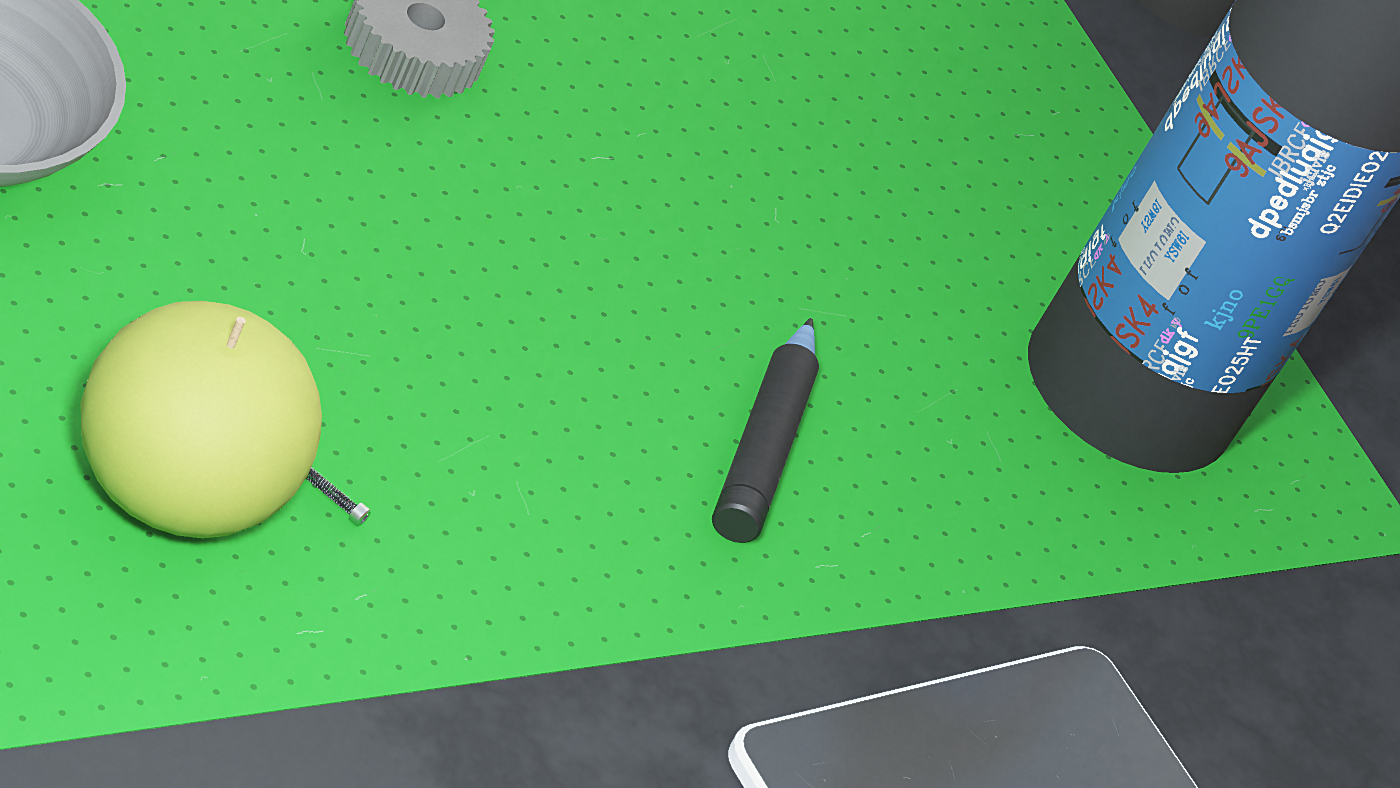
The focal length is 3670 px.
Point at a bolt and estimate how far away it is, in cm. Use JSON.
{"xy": [340, 498], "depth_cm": 106.1}
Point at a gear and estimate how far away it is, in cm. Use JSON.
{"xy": [421, 43], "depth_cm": 119.9}
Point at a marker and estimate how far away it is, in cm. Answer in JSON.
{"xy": [767, 438], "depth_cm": 112.8}
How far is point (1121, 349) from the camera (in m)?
1.181
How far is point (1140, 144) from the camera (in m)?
1.330
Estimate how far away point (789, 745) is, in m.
1.055
